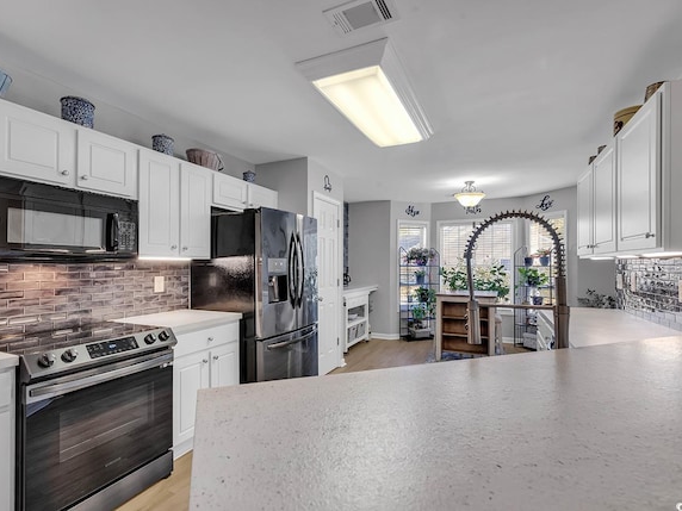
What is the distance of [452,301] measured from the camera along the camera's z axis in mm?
4268

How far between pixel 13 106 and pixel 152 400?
5.50 ft

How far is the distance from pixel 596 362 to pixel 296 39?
1797 mm

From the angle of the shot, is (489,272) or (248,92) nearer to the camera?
(248,92)

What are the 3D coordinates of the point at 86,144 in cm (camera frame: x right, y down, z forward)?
(-146, -64, 203)

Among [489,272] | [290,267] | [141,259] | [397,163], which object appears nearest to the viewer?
[141,259]

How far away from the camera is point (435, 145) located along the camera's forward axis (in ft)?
11.0

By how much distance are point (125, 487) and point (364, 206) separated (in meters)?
5.25

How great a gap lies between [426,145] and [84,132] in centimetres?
264

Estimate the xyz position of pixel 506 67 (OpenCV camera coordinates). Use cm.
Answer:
(90, -103, 201)

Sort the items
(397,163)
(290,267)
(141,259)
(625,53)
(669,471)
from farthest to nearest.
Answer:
(397,163) > (290,267) > (141,259) > (625,53) > (669,471)

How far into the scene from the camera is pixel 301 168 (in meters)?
3.73

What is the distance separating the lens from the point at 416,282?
245 inches

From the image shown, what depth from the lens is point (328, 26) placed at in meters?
1.65

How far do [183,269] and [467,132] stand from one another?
2645 millimetres

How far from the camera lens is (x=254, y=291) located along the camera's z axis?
279 centimetres

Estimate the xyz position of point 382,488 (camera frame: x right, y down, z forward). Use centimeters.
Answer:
(5, 30, 47)

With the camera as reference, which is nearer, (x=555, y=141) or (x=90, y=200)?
(x=90, y=200)

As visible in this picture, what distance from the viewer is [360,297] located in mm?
5727

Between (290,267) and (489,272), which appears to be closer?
(290,267)

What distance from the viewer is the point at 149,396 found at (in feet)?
6.65

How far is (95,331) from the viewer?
2009mm

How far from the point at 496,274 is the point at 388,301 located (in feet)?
5.89
